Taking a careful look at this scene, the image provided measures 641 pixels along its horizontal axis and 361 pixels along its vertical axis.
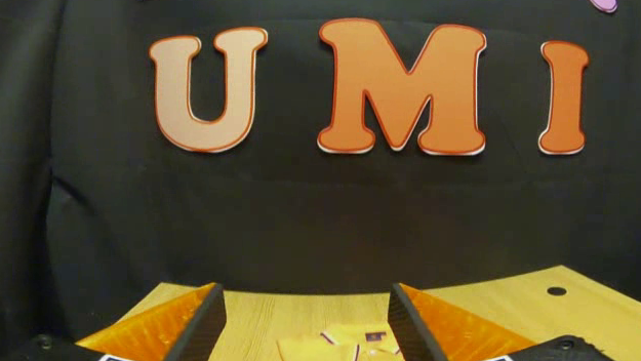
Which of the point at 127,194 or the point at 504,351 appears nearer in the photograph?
the point at 504,351

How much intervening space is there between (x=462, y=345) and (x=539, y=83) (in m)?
0.782

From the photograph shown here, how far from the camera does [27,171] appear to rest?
1.911 feet

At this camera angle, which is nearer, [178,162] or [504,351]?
[504,351]

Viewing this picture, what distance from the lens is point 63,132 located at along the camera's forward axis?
67.1 cm

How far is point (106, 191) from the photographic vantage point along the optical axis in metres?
0.724

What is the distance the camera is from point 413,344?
4.31 inches

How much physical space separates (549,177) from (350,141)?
52.1 centimetres

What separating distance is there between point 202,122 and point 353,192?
14.77 inches

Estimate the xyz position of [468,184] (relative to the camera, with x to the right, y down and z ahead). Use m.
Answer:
(0.340, 0.016, 0.704)

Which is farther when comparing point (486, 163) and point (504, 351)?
point (486, 163)

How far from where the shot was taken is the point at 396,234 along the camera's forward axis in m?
0.734

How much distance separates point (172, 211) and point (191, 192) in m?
0.079

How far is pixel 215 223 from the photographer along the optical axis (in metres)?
0.729

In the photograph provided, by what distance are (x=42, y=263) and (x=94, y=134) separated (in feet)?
1.405

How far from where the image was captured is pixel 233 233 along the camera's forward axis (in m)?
0.735

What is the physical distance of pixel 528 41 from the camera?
605 mm

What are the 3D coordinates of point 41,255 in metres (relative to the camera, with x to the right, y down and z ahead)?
(-0.730, 0.255, 0.615)

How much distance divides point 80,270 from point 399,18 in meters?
1.069

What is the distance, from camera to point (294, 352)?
0.513m

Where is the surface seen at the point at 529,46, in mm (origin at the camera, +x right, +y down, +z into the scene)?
(509, -347, 608)
